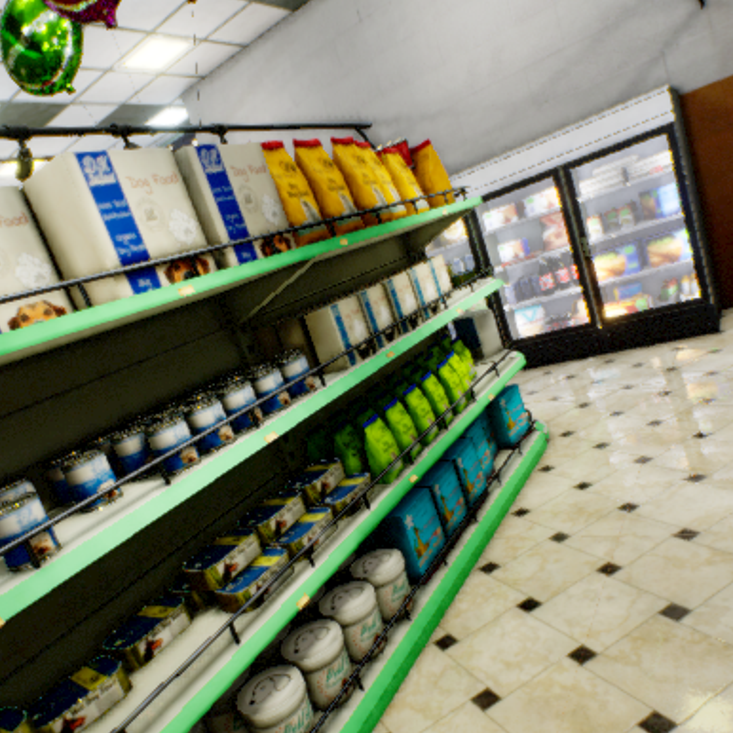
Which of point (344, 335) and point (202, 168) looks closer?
point (202, 168)

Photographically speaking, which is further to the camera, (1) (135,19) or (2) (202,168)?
(1) (135,19)

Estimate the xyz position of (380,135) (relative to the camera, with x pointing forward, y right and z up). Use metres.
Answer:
(8.15, 0.15, 2.92)

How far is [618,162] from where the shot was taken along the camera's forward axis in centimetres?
635

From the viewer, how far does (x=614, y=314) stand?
665cm

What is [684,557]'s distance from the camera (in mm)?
2902

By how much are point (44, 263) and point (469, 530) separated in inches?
102

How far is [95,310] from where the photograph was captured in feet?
5.64

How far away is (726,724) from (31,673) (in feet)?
7.60

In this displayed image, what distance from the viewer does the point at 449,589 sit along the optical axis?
3.11 metres

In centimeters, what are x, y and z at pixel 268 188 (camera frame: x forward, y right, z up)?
(261, -42, 73)

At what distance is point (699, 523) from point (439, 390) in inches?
58.6

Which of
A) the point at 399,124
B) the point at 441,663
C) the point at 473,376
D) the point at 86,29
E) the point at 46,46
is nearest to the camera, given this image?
the point at 441,663

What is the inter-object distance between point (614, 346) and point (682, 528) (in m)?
3.82

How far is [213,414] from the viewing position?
210 cm

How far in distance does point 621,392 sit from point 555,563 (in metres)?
2.65

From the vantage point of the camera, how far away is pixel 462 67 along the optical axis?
7.45 m

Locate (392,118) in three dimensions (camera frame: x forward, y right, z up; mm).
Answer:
(8015, 287, 3072)

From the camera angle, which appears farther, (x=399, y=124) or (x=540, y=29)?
(x=399, y=124)

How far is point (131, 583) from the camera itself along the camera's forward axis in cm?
228

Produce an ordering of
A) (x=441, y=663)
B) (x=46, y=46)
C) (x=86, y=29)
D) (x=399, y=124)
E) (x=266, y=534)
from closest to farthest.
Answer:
1. (x=266, y=534)
2. (x=441, y=663)
3. (x=46, y=46)
4. (x=86, y=29)
5. (x=399, y=124)

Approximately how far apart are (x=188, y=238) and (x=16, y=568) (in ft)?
4.03

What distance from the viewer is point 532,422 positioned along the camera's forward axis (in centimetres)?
465
